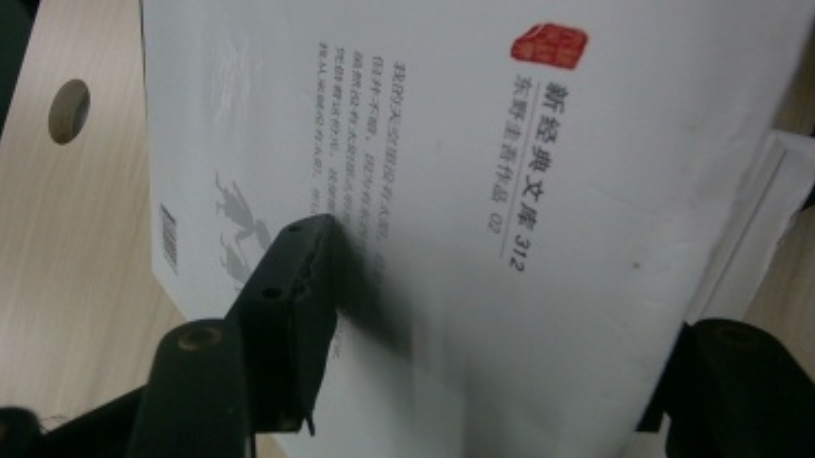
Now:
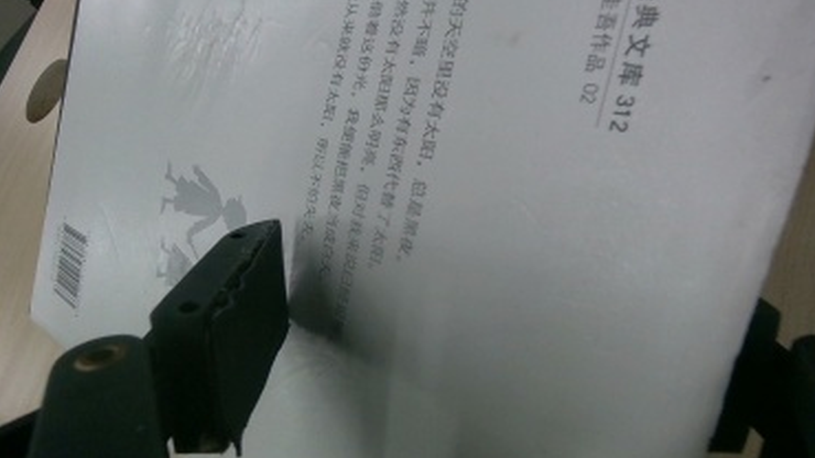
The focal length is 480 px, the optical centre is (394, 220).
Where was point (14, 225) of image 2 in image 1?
[69, 241]
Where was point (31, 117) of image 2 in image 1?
[56, 137]
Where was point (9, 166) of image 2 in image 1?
[48, 183]
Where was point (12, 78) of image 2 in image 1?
[24, 92]
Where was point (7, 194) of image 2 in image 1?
[53, 211]
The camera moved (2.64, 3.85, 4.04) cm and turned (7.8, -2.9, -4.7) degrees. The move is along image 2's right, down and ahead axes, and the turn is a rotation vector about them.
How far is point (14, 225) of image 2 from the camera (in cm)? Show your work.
In image 1: (69, 241)
Lens distortion: small
Corrected for the turn = (69, 241) rotated by (-7.8, 2.9, 4.7) degrees = (97, 280)
Shift in x = 97 − 14 = 83 px
Pixels from centre = 97 − 394 = -297 px
Depth = (focal length × move right − pixels from centre × move ahead) / shift = (480 × 2.64 − (-297) × 4.04) / 83 = (1267.2 − (-1199.88)) / 83 = 2467.08 / 83 = 29.7 cm
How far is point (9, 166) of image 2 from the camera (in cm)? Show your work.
In image 1: (48, 183)
Lens distortion: small
Corrected for the turn = (48, 183) rotated by (-7.8, 2.9, 4.7) degrees = (87, 222)
Shift in x = 87 − 9 = 78 px
Pixels from centre = 87 − 394 = -307 px
Depth = (focal length × move right − pixels from centre × move ahead) / shift = (480 × 2.64 − (-307) × 4.04) / 78 = (1267.2 − (-1240.28)) / 78 = 2507.48 / 78 = 32.1 cm
